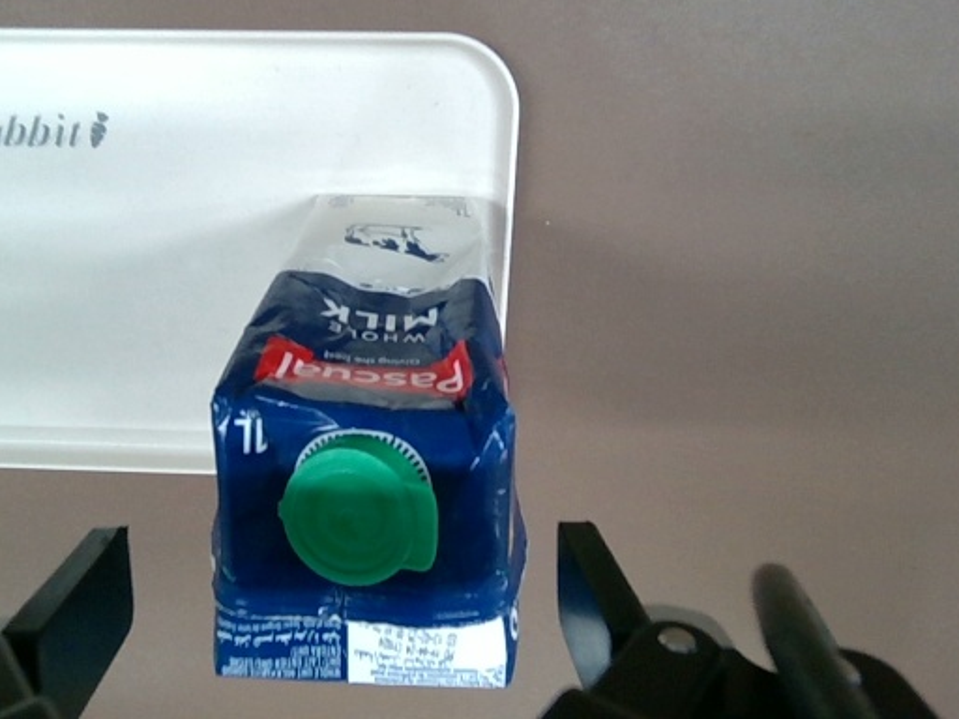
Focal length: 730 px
Q: in the gripper frame, how should the end effector translate to align with the green cap, in centimeters?
0.4 centimeters to the right / 1.0 centimeters up
So how far away from us is the green cap in this picture, in centimeters?
15.7 centimeters
